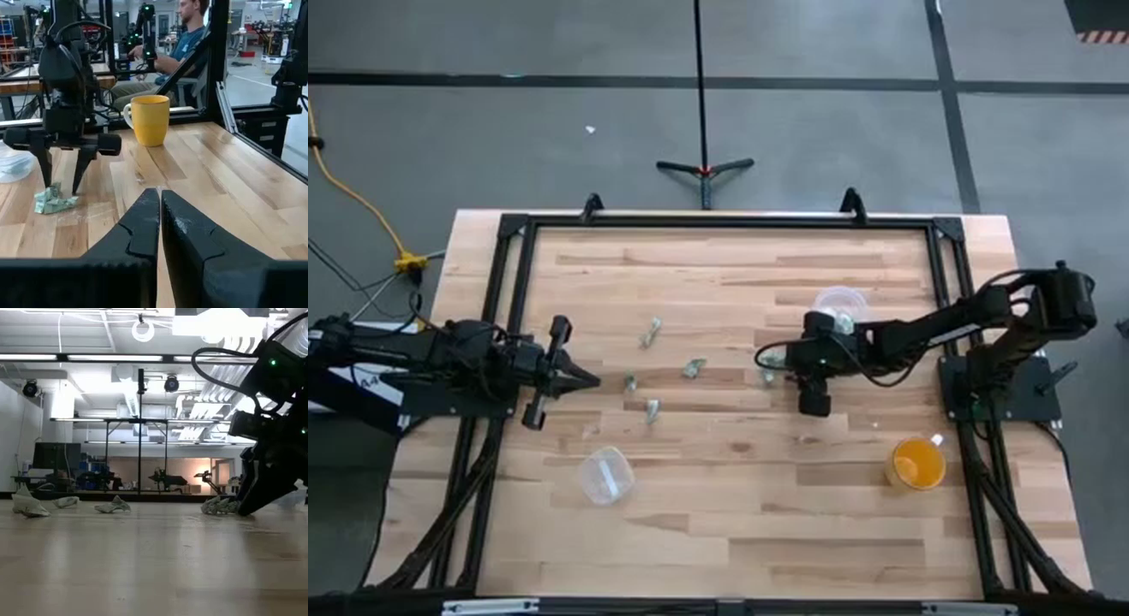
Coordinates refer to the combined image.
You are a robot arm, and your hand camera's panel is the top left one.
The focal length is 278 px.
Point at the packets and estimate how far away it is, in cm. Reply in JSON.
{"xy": [57, 203], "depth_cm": 42.5}
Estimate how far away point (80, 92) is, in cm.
42.0
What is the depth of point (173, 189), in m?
0.461
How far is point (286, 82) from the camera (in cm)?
74.6
